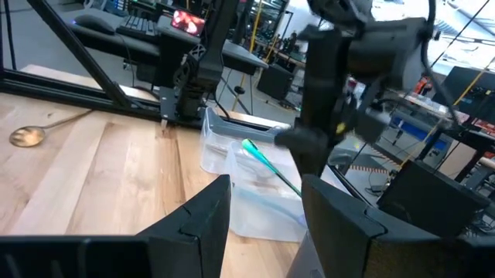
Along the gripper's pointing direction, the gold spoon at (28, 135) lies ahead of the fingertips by 25.2 cm.
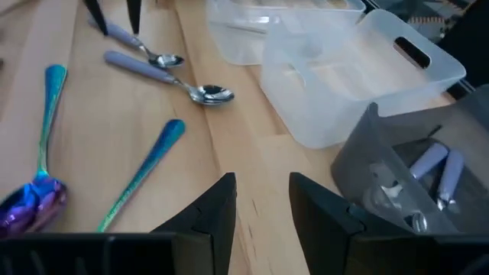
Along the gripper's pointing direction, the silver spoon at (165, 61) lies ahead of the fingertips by 20.8 cm.
